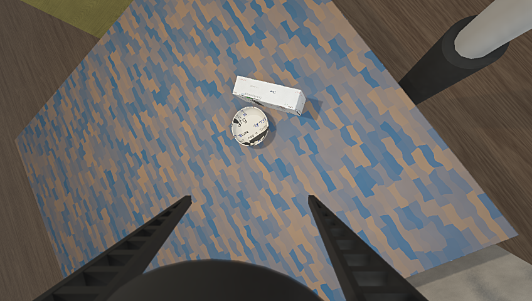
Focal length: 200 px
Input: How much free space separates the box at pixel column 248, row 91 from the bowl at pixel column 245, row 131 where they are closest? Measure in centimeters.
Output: 1.0 centimetres
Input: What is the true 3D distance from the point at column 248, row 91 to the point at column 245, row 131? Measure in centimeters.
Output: 10.5 centimetres
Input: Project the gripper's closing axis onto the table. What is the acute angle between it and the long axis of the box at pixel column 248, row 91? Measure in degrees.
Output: 18 deg
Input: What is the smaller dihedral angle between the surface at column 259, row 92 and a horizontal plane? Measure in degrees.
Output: 0 deg
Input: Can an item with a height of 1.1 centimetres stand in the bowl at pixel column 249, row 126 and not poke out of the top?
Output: yes
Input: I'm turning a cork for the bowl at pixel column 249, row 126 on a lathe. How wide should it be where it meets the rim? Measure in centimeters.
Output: 8.5 centimetres
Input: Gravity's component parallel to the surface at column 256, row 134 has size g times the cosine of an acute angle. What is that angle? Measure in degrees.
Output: 90 deg
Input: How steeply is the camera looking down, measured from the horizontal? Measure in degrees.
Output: 72 deg
